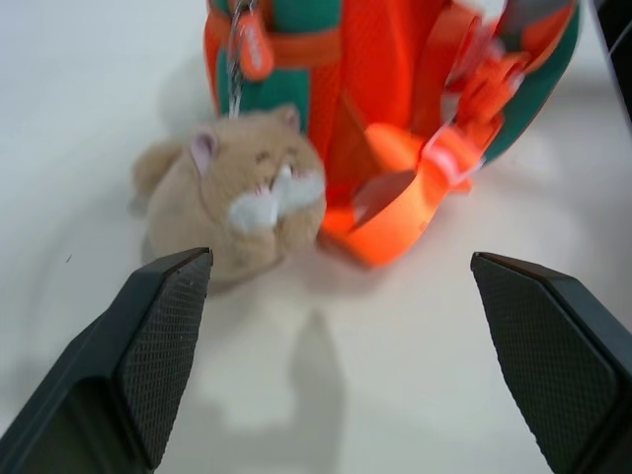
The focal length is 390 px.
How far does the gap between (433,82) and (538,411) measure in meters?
0.23

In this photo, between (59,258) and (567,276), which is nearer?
(567,276)

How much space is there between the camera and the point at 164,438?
0.236ft

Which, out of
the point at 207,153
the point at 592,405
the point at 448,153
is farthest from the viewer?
the point at 448,153

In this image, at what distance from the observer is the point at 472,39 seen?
0.24 meters

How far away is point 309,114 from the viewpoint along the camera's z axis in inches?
8.05

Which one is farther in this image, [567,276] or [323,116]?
[323,116]

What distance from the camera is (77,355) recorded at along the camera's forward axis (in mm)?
61

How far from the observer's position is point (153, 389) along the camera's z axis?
0.07m

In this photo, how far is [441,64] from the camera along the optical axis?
0.25m

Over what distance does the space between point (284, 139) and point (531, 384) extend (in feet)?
0.45

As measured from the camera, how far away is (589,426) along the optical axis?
63 mm

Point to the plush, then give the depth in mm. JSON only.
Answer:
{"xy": [237, 198], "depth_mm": 166}

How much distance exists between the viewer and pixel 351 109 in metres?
0.21

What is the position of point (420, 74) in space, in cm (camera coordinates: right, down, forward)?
(6.7, -10.7, 25.1)

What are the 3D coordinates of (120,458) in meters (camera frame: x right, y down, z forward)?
(-0.032, 0.036, 0.063)

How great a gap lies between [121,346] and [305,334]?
0.529ft
